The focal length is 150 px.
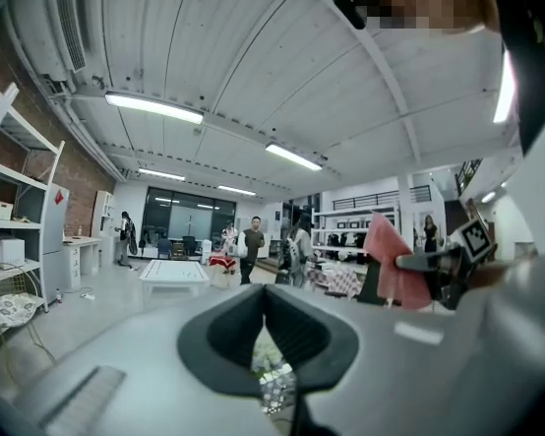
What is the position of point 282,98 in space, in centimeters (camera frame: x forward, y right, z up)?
(155.1, 15.4, 149.5)

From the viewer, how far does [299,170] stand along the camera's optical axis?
3.62 metres

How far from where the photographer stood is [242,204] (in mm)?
5154

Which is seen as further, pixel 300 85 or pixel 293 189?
pixel 293 189

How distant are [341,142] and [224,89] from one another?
81.21 inches

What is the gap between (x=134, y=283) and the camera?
6.801ft

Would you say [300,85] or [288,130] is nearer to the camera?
[300,85]

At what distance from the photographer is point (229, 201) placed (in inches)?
200.55

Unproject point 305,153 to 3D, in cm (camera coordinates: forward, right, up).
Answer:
(281.6, 67.9, 130.6)

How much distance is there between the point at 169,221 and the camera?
411.6 centimetres

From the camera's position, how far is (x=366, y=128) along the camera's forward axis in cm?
190.3

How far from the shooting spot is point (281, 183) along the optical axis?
4640 mm

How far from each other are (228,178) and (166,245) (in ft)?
9.12

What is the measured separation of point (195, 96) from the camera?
1.43 metres

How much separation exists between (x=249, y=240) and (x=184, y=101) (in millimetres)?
2359

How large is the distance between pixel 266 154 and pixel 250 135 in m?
0.83

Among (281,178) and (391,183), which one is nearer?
(281,178)

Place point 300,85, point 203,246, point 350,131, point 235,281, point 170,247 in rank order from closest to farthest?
point 300,85
point 350,131
point 235,281
point 170,247
point 203,246

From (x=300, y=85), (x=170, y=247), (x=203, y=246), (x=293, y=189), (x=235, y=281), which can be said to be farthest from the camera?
(x=293, y=189)

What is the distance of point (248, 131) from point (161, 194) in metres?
3.74

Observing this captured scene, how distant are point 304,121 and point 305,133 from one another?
0.29m

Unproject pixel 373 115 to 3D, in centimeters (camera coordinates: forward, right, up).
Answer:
(161.5, 144.8, 141.3)

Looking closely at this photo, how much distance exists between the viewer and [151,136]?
208.7cm
